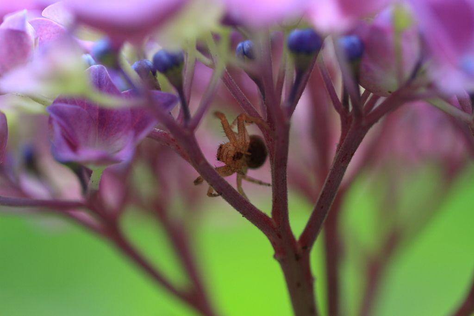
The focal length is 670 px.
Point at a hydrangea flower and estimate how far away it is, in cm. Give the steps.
Position in the image: (100, 124)
Opposite edges: (51, 138), (176, 102)
Span in the image = √((176 - 51)² + (138 - 102)²) = 130 px
Physical span ≈ 1.5 cm
Depth = focal length · physical span / span in the image = 670 · 1.5 / 130 = 7.7 cm
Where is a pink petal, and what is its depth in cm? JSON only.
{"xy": [47, 30], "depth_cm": 8.4}
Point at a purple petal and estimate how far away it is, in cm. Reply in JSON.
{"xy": [71, 127], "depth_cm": 7.6}
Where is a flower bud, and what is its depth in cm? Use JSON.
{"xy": [303, 46], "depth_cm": 7.4}
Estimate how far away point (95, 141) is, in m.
0.079
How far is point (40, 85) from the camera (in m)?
0.068
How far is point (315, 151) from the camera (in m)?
0.125
